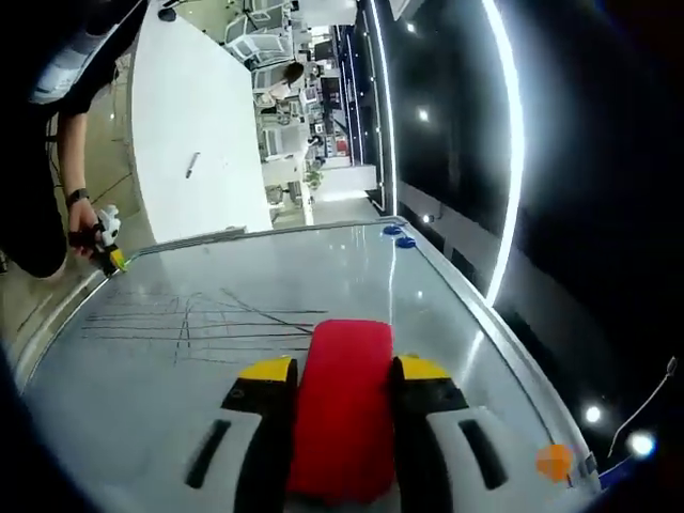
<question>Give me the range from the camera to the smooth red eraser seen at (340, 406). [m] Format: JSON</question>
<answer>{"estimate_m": 0.082}</answer>
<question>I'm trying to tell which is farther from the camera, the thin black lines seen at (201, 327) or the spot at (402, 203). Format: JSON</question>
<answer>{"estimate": "spot at (402, 203)"}</answer>
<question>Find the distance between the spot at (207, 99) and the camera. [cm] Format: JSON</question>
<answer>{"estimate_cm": 64.5}</answer>
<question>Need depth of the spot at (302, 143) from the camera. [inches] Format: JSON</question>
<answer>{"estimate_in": 111.4}</answer>
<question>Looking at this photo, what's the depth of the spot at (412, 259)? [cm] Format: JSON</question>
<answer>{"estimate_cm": 25.5}</answer>
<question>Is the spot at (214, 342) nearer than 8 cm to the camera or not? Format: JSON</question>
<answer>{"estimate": false}</answer>
